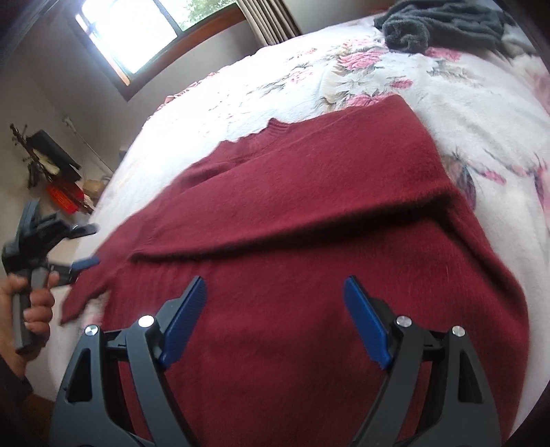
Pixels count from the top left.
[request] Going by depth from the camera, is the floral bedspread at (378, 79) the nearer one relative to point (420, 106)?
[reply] no
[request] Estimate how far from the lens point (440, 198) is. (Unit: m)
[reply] approximately 0.114 m
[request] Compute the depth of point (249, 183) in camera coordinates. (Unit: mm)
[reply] approximately 238 mm
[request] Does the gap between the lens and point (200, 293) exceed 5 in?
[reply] no
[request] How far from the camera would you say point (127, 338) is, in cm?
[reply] approximately 5.7 cm
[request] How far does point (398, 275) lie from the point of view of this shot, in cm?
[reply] approximately 11.3 cm
